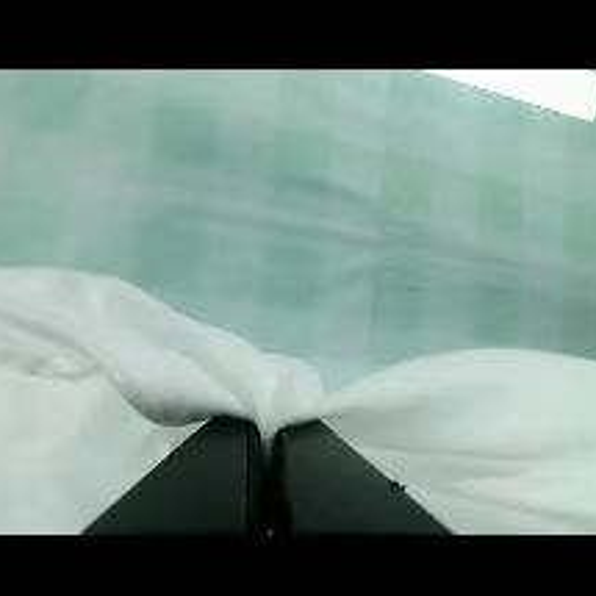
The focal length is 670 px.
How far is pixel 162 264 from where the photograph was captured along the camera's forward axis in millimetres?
390

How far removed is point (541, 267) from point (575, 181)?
7.9cm

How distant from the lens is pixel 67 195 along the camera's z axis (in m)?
0.376

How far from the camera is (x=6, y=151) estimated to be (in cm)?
36.7

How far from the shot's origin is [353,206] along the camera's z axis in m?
0.447

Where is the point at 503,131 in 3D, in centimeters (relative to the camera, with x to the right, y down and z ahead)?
(15.3, -12.4, 50.5)

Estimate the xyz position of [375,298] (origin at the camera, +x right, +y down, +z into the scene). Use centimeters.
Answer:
(5.1, 0.0, 44.2)

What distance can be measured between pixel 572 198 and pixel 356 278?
0.202m

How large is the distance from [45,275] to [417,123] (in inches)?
10.83

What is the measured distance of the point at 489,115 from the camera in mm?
503

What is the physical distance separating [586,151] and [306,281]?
26.7cm

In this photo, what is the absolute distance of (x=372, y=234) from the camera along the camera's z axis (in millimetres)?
449

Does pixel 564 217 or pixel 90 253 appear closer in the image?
pixel 90 253

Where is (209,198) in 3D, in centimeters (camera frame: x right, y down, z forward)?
(-5.4, -6.1, 40.9)

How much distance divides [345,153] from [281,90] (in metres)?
0.059

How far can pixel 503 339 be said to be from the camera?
477mm

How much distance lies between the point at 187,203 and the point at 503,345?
0.242 m

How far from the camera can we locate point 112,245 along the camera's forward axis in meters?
0.381

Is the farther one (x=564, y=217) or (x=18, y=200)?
(x=564, y=217)

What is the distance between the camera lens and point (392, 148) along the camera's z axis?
0.466 m
